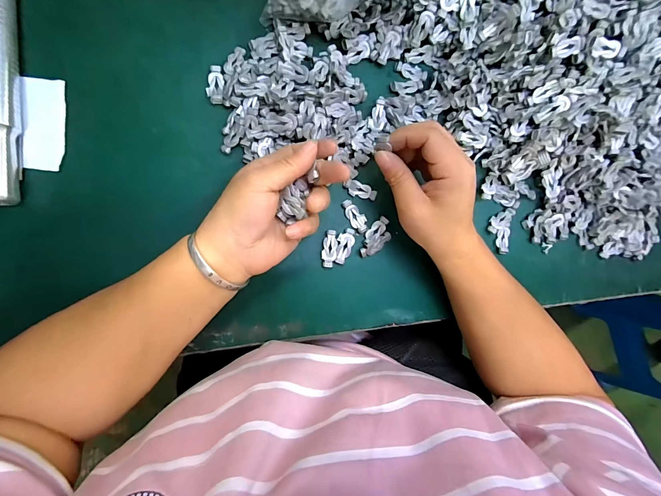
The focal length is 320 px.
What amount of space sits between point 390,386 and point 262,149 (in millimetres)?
225

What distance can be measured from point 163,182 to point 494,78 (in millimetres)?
321

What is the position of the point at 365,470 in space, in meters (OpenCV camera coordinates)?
(0.022, 0.136, 0.194)

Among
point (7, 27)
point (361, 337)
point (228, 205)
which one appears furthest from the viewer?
point (361, 337)

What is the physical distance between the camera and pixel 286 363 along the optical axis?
259 millimetres

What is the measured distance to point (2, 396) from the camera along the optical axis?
0.667 ft

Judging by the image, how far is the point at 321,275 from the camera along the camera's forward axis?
303 mm

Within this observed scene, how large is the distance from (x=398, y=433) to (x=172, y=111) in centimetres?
31.5

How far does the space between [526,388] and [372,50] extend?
0.342 meters

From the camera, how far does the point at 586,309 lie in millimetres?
1040

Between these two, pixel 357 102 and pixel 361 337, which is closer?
pixel 357 102

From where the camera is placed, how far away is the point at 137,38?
0.278m

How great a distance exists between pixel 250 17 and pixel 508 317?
35.8 cm

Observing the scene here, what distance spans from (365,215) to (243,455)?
216 mm

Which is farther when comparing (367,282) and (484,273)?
(367,282)

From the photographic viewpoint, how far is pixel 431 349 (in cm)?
37.8

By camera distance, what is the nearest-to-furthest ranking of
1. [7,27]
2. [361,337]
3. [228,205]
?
[228,205] → [7,27] → [361,337]

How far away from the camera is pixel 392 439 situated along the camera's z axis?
8.24 inches

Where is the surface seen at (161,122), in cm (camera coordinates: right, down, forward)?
(-15.0, -11.1, 28.2)

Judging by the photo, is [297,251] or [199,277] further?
[297,251]

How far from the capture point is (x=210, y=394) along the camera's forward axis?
233 mm

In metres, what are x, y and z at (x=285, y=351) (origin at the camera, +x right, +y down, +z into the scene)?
(-0.038, 0.089, 0.273)

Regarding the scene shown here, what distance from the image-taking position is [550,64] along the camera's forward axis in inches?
11.30
